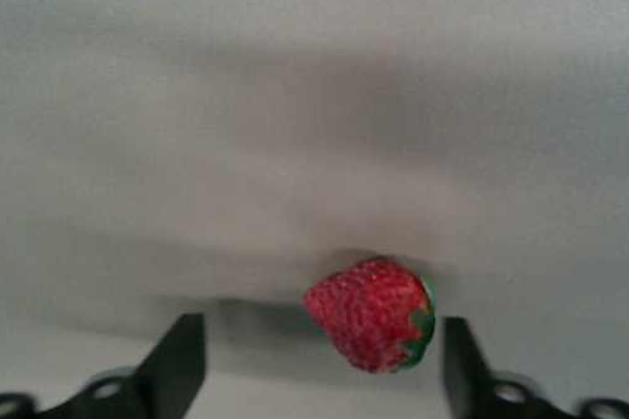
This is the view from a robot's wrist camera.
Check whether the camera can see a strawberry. yes
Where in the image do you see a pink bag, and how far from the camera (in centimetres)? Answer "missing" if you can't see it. missing
